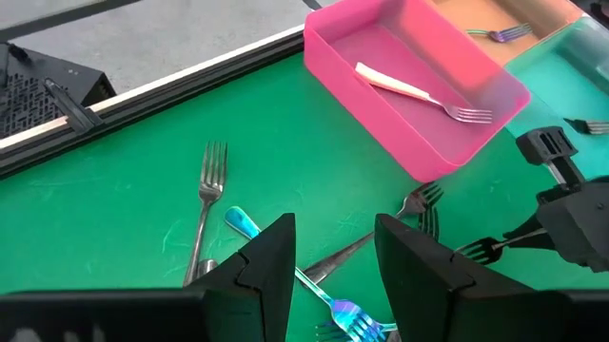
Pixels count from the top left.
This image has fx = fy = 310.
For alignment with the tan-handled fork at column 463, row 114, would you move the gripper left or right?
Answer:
right
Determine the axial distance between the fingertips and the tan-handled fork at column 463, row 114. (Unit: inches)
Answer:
13.5 in
